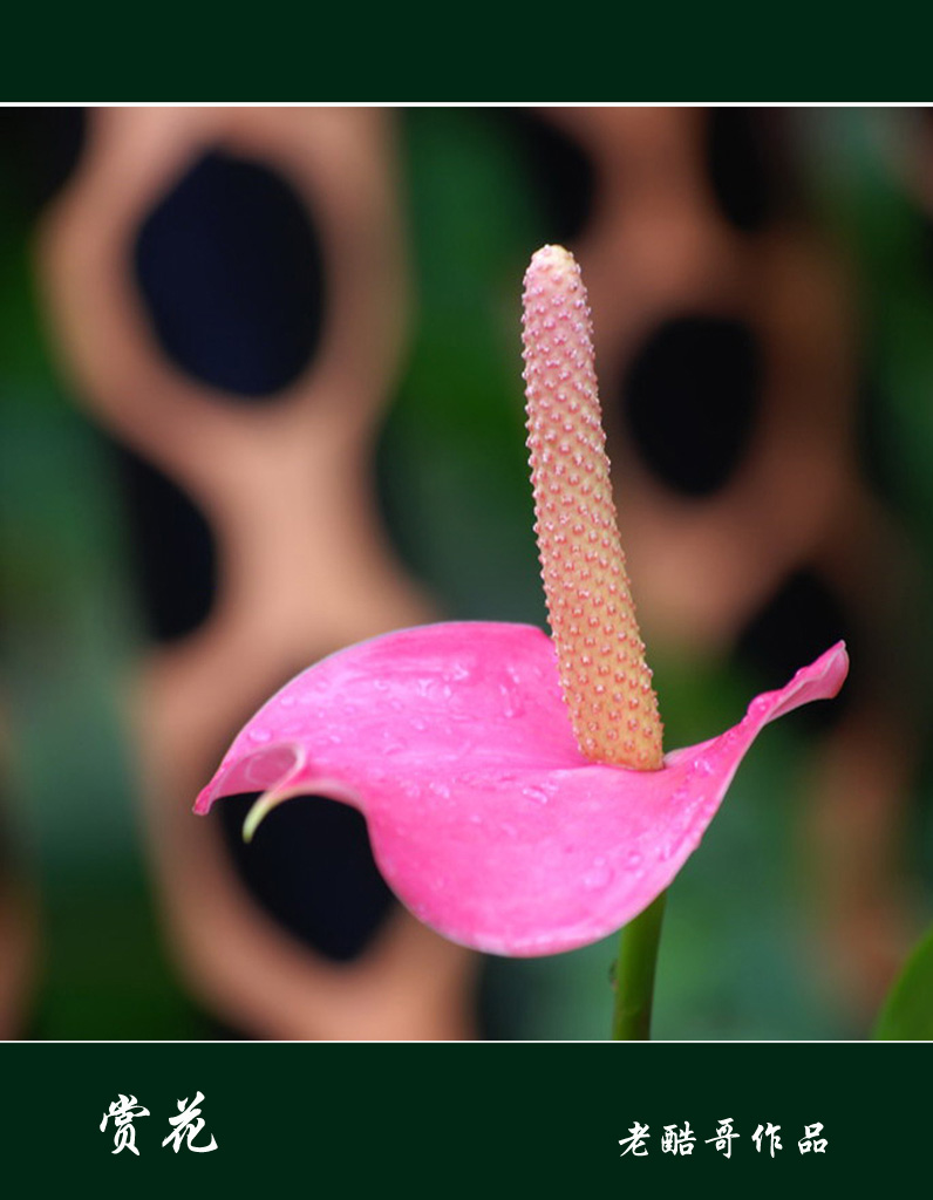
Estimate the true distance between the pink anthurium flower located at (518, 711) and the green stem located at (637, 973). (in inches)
1.5 inches

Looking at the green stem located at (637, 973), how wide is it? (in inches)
0.2 inches

